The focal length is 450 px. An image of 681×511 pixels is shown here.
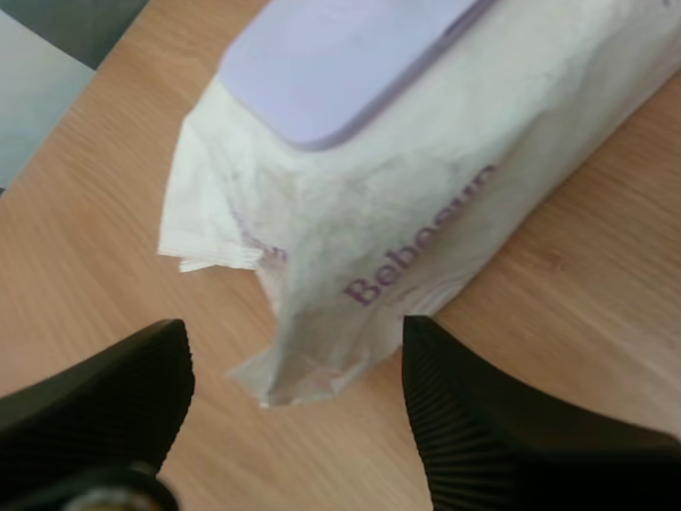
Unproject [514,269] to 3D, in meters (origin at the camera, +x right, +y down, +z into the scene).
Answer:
(0.063, 0.005, 0.160)

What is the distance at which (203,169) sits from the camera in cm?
17.3

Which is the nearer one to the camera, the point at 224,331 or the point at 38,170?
the point at 224,331

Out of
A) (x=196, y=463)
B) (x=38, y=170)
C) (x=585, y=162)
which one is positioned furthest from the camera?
(x=38, y=170)

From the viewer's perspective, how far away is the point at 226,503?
7.23 inches

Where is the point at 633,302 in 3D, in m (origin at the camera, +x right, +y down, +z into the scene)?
(0.095, 0.015, 0.141)

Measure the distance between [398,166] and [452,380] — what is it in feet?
0.171

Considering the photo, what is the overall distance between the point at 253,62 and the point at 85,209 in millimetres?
210

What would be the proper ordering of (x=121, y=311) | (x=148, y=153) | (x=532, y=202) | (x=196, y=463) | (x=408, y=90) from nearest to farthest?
(x=408, y=90) → (x=532, y=202) → (x=196, y=463) → (x=121, y=311) → (x=148, y=153)

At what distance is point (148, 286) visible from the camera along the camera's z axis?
24.0 cm

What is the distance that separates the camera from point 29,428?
0.224 ft

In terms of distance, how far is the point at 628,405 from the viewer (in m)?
0.134

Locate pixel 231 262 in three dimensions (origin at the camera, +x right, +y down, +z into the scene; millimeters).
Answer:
(-44, 3, 180)

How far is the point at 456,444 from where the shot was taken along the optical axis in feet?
0.263

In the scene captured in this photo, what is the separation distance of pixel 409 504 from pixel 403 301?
75 mm

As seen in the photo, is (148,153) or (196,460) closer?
(196,460)

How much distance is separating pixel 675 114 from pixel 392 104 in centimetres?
11.4

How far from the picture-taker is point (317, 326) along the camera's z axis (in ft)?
0.394

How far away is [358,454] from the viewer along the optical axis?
0.166 meters

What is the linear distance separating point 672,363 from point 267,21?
0.163 meters

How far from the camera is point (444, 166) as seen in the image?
0.353 ft

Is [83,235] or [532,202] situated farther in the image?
[83,235]

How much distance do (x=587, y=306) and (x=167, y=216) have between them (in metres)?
0.163
